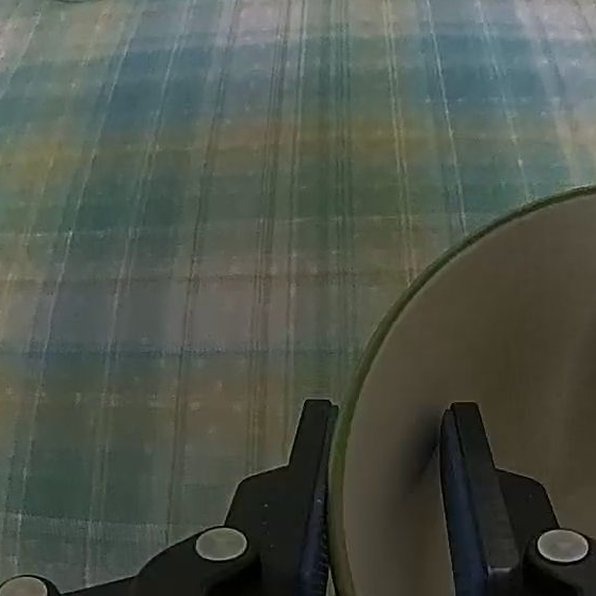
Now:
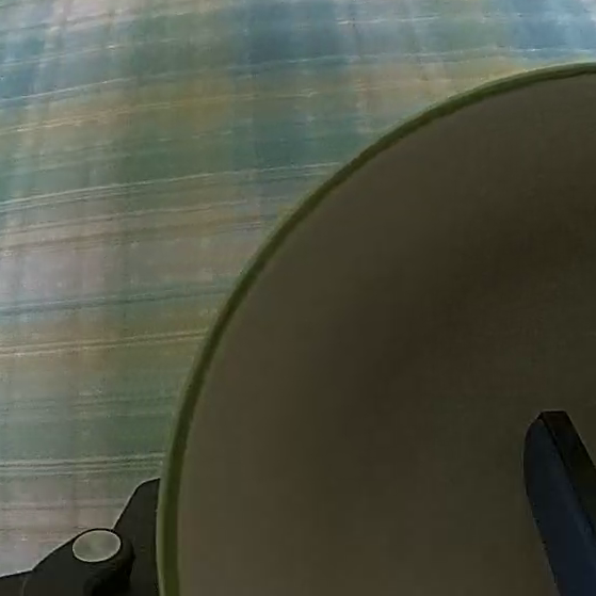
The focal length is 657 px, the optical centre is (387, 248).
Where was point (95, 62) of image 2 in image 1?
[271, 80]
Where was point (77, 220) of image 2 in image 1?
[262, 255]
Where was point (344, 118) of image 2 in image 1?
[554, 166]
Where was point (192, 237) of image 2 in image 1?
[398, 285]
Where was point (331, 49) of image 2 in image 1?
[531, 90]
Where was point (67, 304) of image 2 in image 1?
[252, 350]
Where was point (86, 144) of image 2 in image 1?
[268, 170]
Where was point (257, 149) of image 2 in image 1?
[464, 193]
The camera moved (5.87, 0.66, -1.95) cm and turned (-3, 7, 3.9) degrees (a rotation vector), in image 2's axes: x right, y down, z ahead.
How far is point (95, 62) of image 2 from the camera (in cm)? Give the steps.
Match in image 1: (271, 80)
Lens distortion: too large to triangulate
Depth ≈ 33.3 cm
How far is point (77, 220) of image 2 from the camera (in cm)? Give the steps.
Match in image 1: (262, 255)
Lens distortion: too large to triangulate
Depth ≈ 27.9 cm
